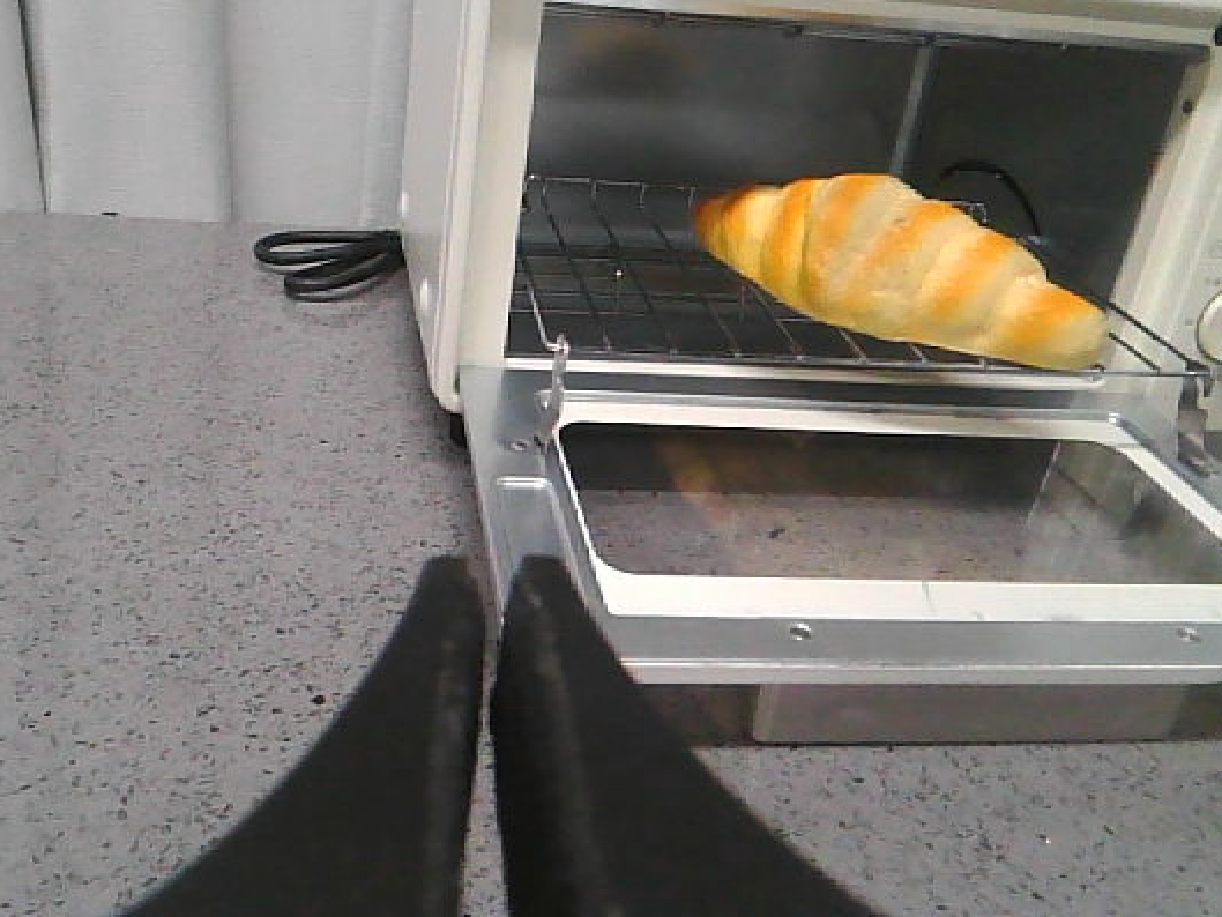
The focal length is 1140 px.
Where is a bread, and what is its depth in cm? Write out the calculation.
Position in the image: (878, 259)
Endpoints: (708, 199), (1104, 331)
Size in the image = sqrt((1104 - 708)^2 + (331 - 199)^2) = 417 px
Actual size ≈ 15.1 cm
Distance from the camera = focal length * actual size / size in the image = 1140 * 15.1 / 417 = 41.3 cm
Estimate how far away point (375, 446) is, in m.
0.460
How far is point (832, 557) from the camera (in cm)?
41.7
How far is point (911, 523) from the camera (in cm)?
44.4
